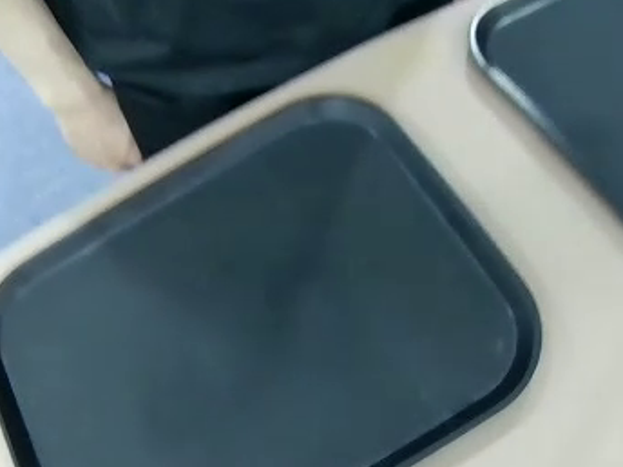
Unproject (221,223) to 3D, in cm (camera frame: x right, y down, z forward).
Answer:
(-6.3, -0.8, 46.2)

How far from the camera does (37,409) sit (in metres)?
0.413

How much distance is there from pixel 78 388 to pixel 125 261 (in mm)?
97

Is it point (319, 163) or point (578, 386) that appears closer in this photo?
point (578, 386)

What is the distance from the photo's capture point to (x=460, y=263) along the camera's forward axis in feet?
1.389

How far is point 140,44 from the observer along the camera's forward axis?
1.721 ft

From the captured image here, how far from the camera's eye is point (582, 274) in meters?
0.411

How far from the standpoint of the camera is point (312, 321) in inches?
16.44

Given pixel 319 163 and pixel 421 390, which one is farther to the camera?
pixel 319 163

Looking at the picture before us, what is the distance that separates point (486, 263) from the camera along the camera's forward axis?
416 millimetres

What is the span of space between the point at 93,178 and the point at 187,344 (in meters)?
1.276

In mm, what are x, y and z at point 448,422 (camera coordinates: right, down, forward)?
(83, 111, 374)

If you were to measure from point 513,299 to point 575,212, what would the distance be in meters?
0.085

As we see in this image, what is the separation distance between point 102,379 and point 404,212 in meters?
0.234

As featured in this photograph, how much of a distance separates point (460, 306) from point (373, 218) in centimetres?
8.6

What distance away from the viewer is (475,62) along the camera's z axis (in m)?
0.503

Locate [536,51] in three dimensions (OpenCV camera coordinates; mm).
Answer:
(180, -149, 495)

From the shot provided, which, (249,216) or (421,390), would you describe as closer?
(421,390)

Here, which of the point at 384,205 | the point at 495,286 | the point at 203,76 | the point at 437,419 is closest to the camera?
the point at 437,419

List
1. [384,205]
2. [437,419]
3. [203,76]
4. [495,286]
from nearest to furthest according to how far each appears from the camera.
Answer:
[437,419]
[495,286]
[384,205]
[203,76]

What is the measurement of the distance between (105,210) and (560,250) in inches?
12.70

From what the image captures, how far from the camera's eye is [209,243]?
0.455 meters

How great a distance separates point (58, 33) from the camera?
53.8cm
